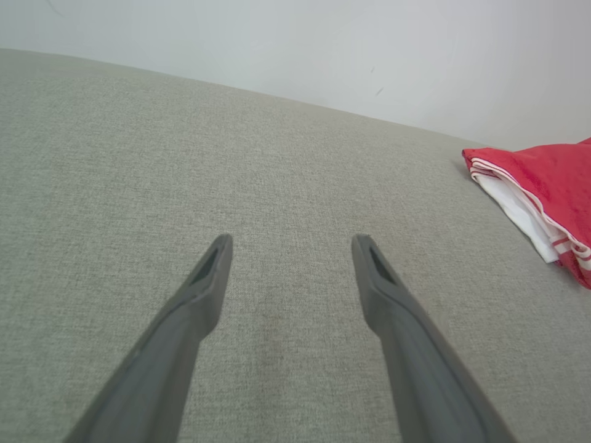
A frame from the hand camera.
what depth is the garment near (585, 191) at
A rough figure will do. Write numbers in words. Two hundred eighty-six millimetres
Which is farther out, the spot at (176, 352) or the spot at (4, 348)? The spot at (4, 348)
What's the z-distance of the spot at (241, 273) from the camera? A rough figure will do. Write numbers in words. One hundred seventy-two millimetres
